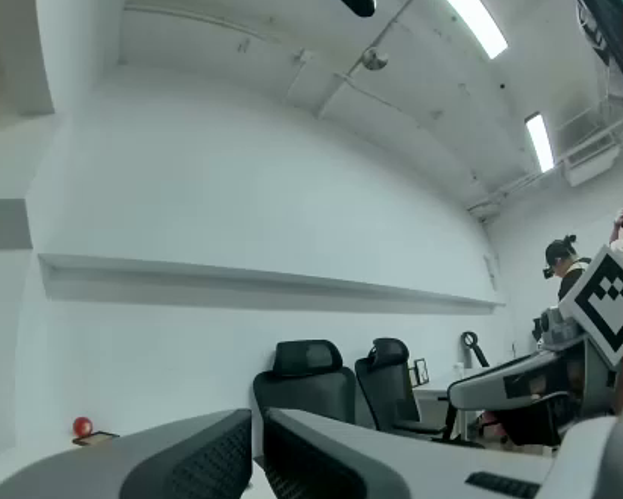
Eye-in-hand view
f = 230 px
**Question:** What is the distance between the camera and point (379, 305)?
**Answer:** approximately 6.0 ft

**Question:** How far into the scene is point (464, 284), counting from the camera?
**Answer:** approximately 9.3 ft

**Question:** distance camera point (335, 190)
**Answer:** approximately 6.0 ft

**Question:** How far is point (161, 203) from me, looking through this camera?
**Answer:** approximately 3.1 ft

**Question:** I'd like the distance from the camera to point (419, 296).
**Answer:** approximately 7.2 ft

